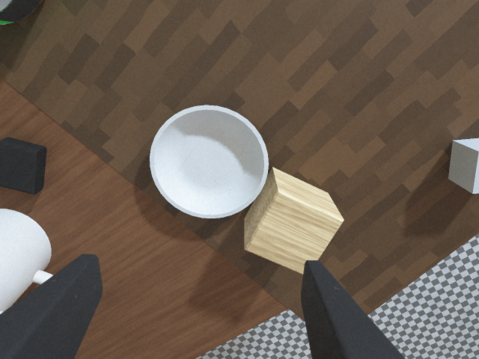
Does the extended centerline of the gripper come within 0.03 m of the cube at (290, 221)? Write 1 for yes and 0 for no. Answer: 0
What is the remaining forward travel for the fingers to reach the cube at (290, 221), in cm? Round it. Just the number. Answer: 10
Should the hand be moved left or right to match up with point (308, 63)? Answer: right
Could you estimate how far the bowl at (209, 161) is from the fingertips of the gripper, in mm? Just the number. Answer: 146
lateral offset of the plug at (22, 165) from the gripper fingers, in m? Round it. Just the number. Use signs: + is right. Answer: -0.14
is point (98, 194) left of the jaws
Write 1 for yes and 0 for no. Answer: 1
